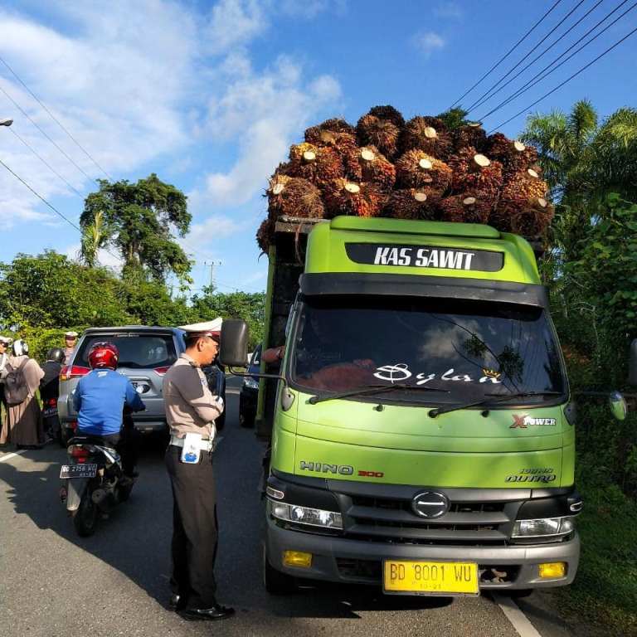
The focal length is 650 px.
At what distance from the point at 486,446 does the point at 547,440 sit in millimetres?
398

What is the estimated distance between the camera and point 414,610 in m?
4.30

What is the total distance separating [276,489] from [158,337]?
6.03 m

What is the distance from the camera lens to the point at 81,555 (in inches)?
208

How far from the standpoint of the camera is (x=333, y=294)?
4426 mm

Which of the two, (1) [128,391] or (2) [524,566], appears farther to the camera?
(1) [128,391]

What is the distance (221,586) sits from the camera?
4.64 meters

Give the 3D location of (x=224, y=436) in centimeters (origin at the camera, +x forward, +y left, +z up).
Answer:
(1173, 169, -212)

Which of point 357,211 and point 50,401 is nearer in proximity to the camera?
point 357,211

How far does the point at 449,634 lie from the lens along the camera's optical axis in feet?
13.0

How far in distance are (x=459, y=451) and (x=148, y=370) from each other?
242 inches

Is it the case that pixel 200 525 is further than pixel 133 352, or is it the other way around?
pixel 133 352

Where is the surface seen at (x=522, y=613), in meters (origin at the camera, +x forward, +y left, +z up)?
(4.34, -1.36, -1.96)

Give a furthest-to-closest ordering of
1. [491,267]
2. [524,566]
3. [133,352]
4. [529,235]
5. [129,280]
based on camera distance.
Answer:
[129,280]
[133,352]
[529,235]
[491,267]
[524,566]

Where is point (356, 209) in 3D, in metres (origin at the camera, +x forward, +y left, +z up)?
(6.09, -0.35, 1.02)

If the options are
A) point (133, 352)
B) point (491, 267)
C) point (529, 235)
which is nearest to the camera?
point (491, 267)

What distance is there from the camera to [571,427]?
4.06 meters

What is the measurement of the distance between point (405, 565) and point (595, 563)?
8.20ft

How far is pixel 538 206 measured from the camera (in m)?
5.82

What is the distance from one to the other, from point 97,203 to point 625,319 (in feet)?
132

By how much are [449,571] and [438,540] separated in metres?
0.17

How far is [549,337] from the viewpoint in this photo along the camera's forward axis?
14.5 ft

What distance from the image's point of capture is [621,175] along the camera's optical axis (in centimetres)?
1584
